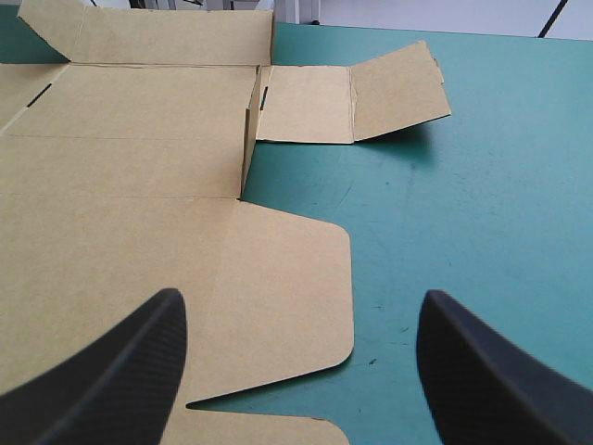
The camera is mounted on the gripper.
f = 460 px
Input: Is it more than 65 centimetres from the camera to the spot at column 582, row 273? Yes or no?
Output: No
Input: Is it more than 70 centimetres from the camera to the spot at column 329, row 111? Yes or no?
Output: No
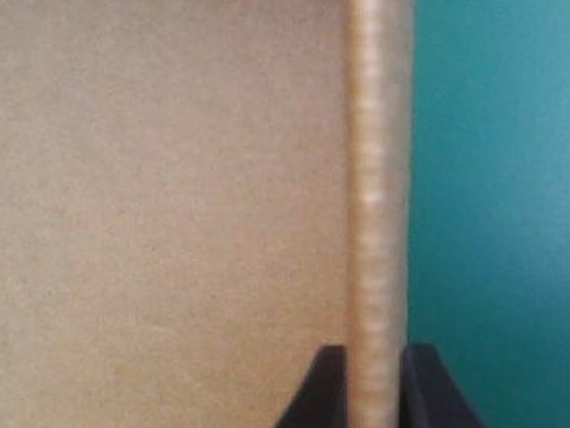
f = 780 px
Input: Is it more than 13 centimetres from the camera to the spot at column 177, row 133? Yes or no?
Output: Yes
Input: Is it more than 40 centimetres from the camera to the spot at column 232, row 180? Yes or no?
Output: No
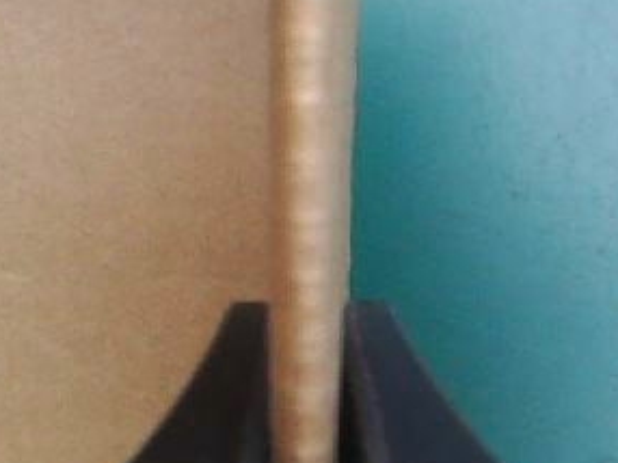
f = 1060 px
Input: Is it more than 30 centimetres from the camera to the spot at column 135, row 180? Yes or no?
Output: No
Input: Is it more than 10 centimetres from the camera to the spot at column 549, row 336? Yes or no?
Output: Yes
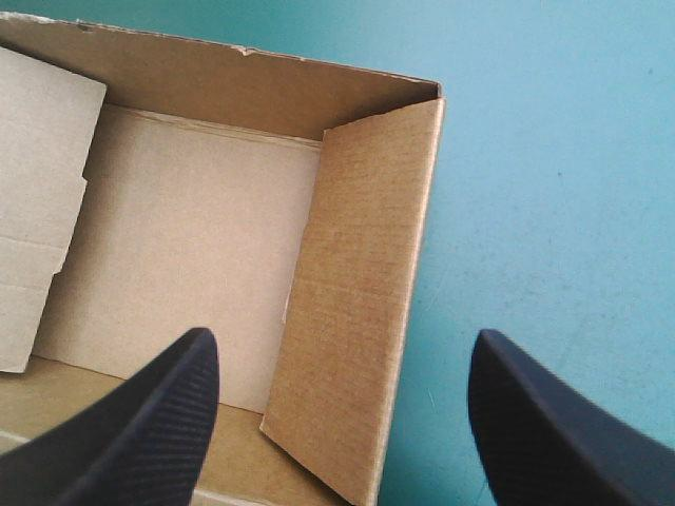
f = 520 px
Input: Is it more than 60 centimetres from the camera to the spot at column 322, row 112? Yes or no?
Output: No
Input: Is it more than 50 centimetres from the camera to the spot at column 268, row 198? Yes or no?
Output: No
